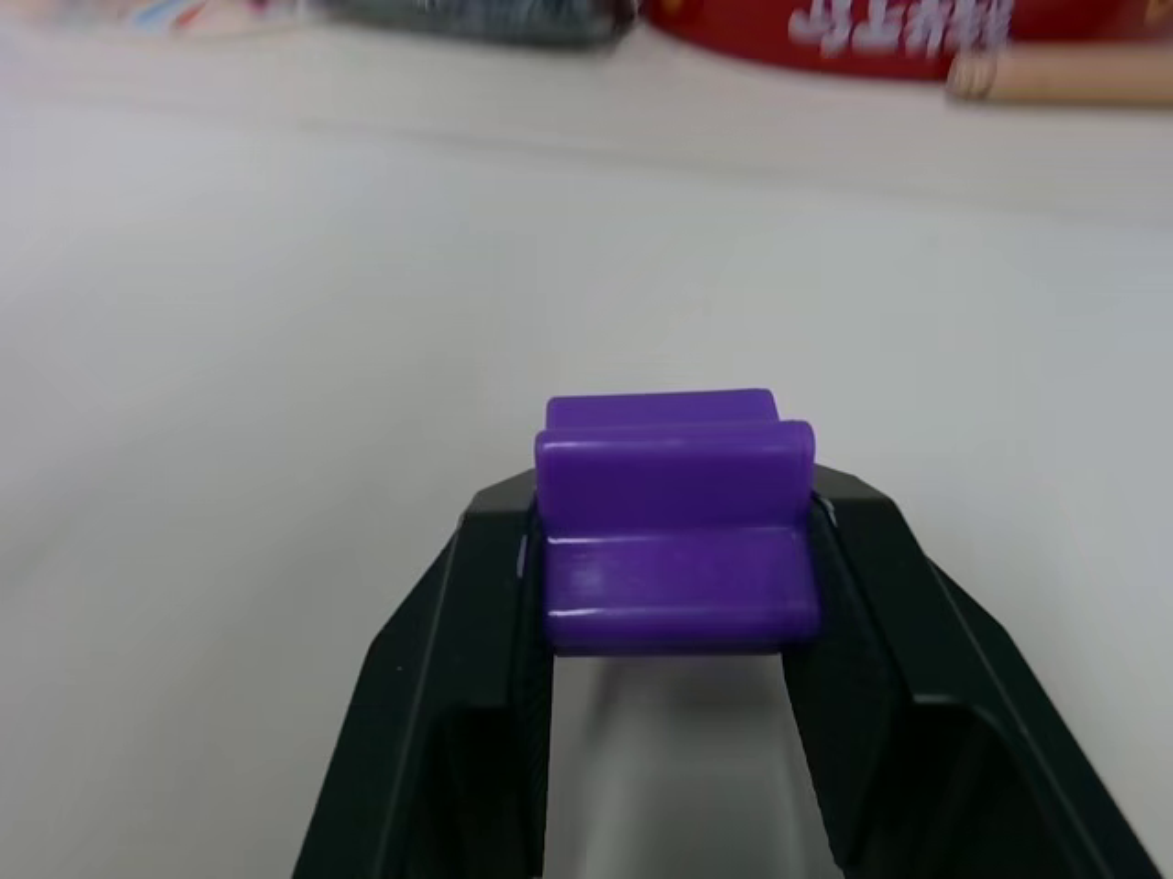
Teleop here, how wide is the purple plastic star-edged block so I can set the jaws, in metres? It measures about 0.029 m.
Range to the purple plastic star-edged block, in metres? I'd say 0.078 m.
